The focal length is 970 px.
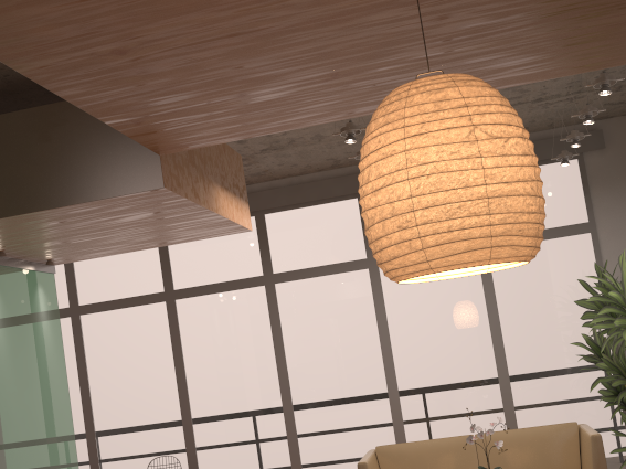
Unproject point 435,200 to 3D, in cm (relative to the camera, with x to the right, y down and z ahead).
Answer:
(26, -7, 208)

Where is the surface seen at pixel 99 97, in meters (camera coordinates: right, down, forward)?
(-0.87, -0.56, 3.96)

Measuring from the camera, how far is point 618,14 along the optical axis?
401 cm

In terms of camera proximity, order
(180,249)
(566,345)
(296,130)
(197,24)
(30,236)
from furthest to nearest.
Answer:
(180,249), (566,345), (296,130), (30,236), (197,24)

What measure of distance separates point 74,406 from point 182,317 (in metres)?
1.45

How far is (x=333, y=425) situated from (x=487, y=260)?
24.1ft

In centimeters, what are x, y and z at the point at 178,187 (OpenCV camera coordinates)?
(-75, -26, 539)

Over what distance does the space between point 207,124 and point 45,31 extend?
1.54 metres

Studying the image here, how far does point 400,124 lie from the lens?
2149 mm

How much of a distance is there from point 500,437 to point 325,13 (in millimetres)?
5186

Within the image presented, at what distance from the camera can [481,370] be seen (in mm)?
9079

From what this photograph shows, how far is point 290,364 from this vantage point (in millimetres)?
9358

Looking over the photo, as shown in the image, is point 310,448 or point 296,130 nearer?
point 296,130

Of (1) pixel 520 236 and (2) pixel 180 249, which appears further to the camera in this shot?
(2) pixel 180 249

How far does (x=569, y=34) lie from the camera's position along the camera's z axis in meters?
4.17

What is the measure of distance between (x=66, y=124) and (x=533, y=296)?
523cm

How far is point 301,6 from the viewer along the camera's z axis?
3322mm

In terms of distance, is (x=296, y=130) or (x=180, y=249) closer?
(x=296, y=130)

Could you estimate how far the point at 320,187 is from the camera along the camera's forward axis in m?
9.45

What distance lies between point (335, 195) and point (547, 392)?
8.76 ft

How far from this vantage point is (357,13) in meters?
3.49

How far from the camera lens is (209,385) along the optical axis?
946 cm

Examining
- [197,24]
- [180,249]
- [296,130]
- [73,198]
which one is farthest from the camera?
[180,249]
